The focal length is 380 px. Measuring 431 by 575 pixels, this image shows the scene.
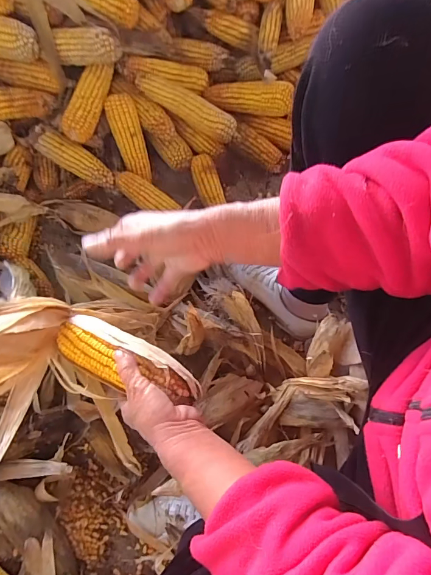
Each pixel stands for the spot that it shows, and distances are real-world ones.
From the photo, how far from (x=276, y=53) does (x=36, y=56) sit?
44.2cm

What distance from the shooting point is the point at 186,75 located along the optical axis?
0.803m

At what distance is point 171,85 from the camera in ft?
2.526

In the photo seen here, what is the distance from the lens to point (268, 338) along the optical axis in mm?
645

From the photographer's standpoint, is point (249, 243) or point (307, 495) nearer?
point (307, 495)

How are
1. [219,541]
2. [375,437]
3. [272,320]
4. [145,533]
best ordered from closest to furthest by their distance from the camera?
[219,541], [375,437], [145,533], [272,320]

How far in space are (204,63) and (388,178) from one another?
0.651m

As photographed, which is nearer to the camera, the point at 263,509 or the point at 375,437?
the point at 263,509

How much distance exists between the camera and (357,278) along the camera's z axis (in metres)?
0.338

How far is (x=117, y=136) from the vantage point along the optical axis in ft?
2.479

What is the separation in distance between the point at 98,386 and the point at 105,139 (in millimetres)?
528

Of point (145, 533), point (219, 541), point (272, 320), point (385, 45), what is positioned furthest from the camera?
point (272, 320)

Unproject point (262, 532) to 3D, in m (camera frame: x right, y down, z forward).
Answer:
(0.033, 0.174, 0.243)

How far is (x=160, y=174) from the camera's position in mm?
848

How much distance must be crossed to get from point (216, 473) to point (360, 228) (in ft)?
0.779

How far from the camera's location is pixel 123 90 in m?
0.785

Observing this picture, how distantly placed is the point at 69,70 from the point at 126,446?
696 millimetres

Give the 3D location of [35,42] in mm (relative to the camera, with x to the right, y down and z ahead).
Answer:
(-302, -399, 693)

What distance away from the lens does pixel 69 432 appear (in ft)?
1.917

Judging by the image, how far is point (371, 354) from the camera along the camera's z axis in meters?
0.420

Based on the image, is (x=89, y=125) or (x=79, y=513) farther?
(x=89, y=125)

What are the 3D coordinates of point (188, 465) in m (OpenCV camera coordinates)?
(-0.024, 0.159, 0.314)

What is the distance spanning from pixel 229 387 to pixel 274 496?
34.0cm
